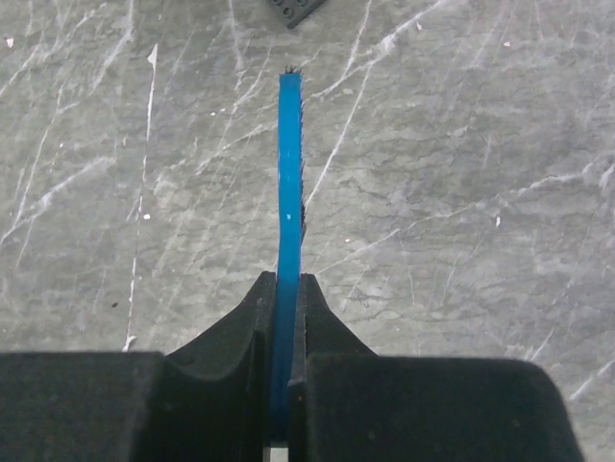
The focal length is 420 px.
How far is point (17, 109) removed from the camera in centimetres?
45.0

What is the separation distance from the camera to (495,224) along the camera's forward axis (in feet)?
1.17

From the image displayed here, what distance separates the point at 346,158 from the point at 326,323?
0.30 meters

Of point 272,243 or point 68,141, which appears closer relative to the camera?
point 272,243

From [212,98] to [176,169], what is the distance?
0.08 metres

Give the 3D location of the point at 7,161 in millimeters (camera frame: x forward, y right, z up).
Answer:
(451, -330, 76)

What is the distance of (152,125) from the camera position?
0.42 metres

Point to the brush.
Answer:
(289, 184)

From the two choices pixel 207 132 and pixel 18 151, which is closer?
pixel 207 132

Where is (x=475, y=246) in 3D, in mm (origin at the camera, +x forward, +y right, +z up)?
(359, 144, -14)

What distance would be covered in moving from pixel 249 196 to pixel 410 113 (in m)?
0.17

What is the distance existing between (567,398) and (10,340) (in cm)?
54.6

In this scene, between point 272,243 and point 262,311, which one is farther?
point 272,243

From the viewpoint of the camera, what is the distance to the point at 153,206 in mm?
417

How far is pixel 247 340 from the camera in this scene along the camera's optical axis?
0.09 metres

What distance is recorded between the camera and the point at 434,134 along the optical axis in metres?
0.37

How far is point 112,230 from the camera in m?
0.42

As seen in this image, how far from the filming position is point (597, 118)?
0.34 metres
